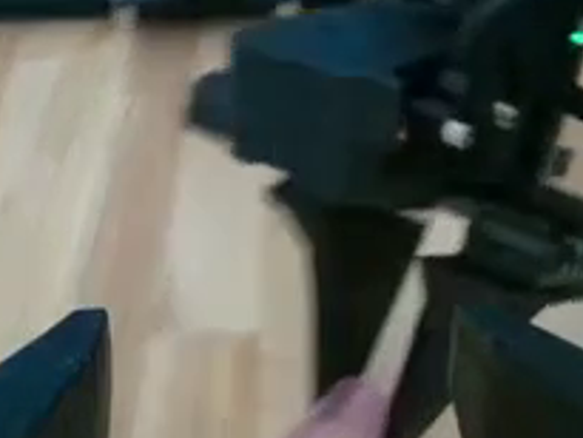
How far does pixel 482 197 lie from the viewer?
262 mm

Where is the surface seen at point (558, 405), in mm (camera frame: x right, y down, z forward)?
(23, 16, 83)

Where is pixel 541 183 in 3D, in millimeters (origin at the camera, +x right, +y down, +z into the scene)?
(69, -10, 265)

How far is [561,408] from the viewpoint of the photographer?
0.082 metres

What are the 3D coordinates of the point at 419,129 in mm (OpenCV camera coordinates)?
(30, -22, 226)

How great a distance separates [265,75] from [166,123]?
0.946 feet

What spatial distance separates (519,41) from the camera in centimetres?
24.3

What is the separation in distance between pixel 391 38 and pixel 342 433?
0.418 feet

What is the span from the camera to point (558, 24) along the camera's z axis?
0.248m

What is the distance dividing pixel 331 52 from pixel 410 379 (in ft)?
0.384

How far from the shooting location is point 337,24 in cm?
25.1

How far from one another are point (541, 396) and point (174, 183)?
0.394 metres

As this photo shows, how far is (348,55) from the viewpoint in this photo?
0.227m

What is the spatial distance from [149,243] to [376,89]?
0.786 feet

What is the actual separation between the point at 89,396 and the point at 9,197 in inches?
15.41

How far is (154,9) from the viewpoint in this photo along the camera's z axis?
599 mm

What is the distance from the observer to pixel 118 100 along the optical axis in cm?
53.4

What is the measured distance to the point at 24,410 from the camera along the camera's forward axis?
7.5 cm
